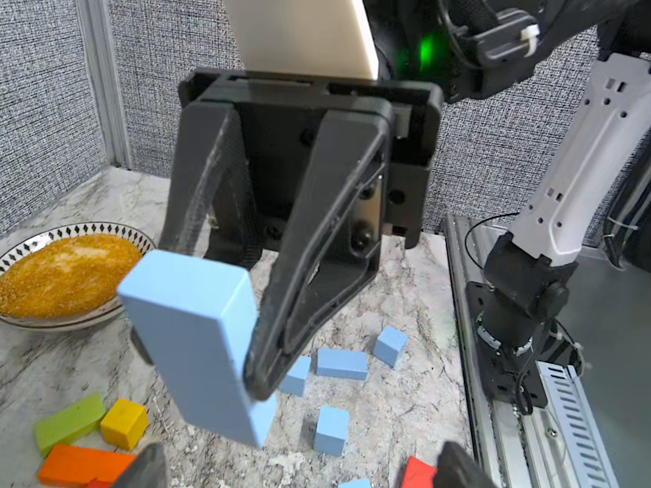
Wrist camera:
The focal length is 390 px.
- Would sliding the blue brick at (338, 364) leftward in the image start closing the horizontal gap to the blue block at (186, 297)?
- Yes
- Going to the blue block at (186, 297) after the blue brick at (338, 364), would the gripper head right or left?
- Left
